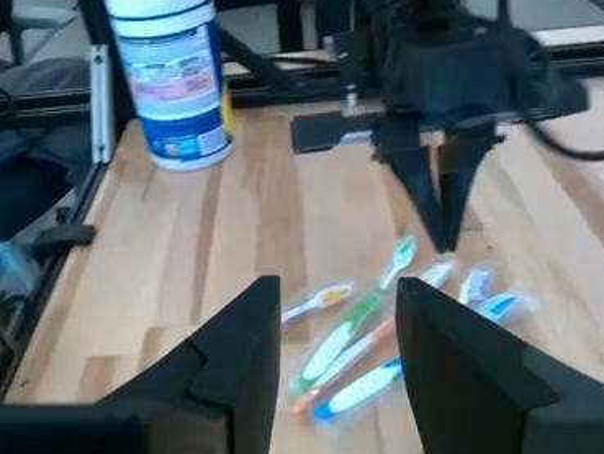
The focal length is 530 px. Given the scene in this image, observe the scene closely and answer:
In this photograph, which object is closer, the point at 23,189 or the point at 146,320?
the point at 146,320

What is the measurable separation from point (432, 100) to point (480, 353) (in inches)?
9.14

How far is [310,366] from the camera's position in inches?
15.66

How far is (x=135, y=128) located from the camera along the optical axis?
71.0 centimetres

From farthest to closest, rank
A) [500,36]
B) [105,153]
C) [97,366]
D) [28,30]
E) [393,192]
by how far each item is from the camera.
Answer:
[28,30] → [105,153] → [393,192] → [97,366] → [500,36]

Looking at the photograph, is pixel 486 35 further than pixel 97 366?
No

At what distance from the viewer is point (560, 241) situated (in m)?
0.485

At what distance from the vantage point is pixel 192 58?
0.539m

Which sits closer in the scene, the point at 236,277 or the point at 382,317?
the point at 382,317

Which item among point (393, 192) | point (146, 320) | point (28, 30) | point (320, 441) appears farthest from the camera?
point (28, 30)

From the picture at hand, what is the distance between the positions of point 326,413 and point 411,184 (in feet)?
0.542

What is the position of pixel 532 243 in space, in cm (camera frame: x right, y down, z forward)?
(20.8, 1.4, 48.5)

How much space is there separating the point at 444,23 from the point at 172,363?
297 millimetres

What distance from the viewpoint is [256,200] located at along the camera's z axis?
56.7cm

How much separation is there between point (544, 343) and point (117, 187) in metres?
0.462

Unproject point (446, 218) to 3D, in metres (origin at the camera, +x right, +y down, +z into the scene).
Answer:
(0.093, -0.006, 0.347)

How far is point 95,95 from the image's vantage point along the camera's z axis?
65.8cm

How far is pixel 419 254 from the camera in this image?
48.4 cm

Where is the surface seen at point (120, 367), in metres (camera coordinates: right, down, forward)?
(-0.141, 0.109, 0.412)

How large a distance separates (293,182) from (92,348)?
0.268 m

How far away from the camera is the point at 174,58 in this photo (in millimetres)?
531

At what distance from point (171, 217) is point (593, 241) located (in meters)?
0.406

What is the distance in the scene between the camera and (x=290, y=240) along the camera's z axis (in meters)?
0.513
